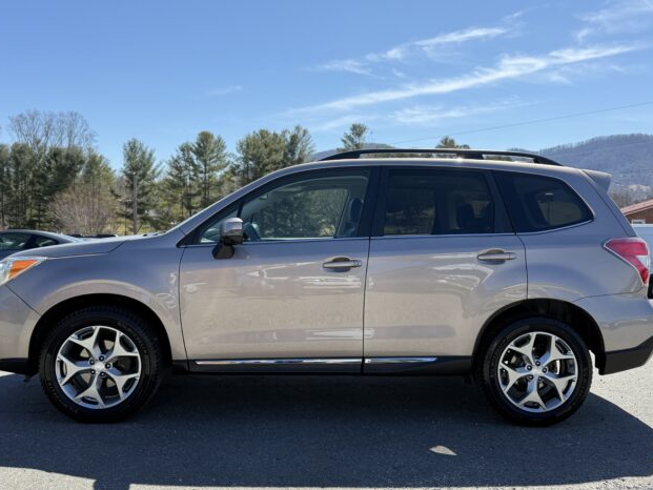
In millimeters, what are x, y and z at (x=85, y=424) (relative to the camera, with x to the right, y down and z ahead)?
(-1729, 1287, 4102)

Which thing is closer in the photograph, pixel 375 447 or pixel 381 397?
pixel 375 447

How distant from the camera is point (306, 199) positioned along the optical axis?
4.42 m

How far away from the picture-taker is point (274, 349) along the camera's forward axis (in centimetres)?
406

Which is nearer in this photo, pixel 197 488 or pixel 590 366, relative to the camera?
pixel 197 488

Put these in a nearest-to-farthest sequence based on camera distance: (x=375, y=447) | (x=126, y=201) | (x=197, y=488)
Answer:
(x=197, y=488)
(x=375, y=447)
(x=126, y=201)

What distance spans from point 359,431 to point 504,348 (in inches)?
46.6

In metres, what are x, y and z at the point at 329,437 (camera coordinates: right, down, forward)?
(0.02, 1.31, 3.93)

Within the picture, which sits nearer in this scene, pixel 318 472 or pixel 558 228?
pixel 318 472

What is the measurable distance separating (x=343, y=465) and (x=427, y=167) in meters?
2.23

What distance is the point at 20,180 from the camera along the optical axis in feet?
220

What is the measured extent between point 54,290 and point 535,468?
3.39 m

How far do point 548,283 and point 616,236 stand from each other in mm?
627

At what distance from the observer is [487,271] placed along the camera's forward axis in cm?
412

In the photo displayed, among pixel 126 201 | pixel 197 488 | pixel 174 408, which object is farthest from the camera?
pixel 126 201

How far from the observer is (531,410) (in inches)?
164

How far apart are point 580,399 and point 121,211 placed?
226ft

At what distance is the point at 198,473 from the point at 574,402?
265cm

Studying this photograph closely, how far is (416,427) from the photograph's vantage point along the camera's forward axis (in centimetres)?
417

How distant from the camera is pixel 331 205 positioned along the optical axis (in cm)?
438

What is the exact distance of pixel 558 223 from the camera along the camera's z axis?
169 inches

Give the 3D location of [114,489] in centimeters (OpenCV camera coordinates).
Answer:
(-115, 132, 309)

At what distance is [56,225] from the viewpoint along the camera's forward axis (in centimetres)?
6361
